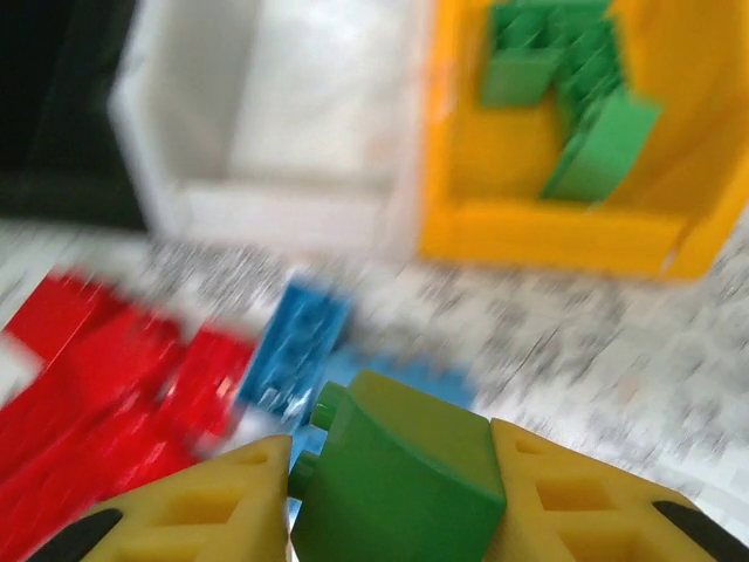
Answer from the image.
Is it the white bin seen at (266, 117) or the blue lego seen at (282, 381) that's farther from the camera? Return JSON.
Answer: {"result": "white bin"}
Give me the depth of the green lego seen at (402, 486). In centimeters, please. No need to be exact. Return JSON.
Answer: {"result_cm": 7}
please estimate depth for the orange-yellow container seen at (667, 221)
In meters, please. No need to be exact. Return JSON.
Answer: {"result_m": 0.18}
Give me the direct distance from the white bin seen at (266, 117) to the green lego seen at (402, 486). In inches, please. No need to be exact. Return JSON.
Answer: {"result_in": 9}
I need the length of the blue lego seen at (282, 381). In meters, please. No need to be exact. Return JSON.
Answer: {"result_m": 0.06}
